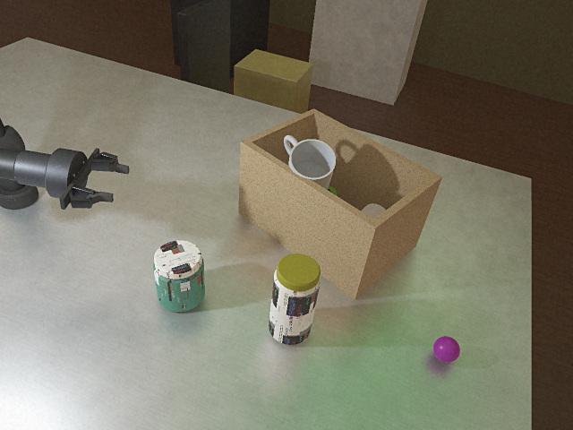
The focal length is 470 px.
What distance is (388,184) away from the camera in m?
0.889

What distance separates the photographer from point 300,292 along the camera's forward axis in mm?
647

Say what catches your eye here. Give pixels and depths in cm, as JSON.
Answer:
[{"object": "mug", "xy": [311, 159], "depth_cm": 86.4}, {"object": "ball", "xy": [446, 349], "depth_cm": 70.7}, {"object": "jar", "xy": [294, 298], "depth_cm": 65.0}]

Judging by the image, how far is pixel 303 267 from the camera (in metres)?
0.660

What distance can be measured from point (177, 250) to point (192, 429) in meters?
0.257

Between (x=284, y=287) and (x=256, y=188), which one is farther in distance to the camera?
(x=256, y=188)

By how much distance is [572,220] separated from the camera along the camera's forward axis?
2.205 metres

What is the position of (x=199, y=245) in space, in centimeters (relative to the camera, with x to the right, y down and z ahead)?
(-16.3, 5.6, 87.5)

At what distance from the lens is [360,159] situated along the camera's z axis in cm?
91.1

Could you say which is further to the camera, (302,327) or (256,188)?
(256,188)

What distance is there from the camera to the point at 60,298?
75.6 centimetres

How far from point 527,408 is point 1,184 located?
970 mm

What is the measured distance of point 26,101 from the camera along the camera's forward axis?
1.203 meters

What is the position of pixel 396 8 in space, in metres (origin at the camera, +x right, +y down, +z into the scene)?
(0.604, -1.137, 2.583)

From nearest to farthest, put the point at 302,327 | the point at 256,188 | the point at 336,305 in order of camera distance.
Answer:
the point at 302,327 → the point at 336,305 → the point at 256,188

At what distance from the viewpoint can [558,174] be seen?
2499mm

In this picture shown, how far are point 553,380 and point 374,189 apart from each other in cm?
112.0

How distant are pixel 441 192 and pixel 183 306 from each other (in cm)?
64.2
